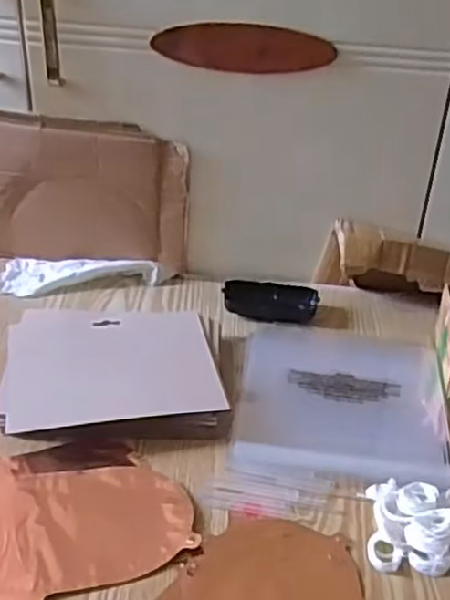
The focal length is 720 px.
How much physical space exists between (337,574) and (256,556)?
6.3 centimetres

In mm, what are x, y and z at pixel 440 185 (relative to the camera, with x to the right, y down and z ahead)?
(265, -140, 873)

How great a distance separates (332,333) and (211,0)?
0.38 m

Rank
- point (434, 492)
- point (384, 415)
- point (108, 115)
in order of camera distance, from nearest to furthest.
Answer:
point (434, 492) → point (384, 415) → point (108, 115)

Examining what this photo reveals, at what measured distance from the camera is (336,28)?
784 millimetres

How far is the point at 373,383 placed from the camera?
739 millimetres

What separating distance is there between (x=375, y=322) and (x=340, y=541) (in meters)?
0.34

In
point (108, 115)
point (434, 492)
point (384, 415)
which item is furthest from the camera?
point (108, 115)

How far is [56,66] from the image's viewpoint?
2.618 ft

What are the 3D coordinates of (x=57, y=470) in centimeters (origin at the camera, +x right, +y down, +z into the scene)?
(-14.3, 14.7, 61.8)

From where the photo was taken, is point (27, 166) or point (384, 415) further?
point (27, 166)

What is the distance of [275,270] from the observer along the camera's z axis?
3.015 feet

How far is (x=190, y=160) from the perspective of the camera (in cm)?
85.1

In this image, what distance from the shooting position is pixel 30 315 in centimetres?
78.0

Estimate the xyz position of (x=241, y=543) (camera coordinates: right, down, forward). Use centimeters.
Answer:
(1.3, 19.0, 55.0)

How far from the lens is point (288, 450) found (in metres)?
0.65

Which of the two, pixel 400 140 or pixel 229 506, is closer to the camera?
pixel 229 506

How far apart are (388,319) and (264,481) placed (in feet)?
1.05

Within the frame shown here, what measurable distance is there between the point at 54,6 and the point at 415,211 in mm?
469

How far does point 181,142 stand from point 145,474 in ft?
1.32

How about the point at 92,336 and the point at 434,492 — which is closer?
the point at 434,492

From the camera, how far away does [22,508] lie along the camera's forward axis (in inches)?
22.77

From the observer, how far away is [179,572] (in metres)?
0.53
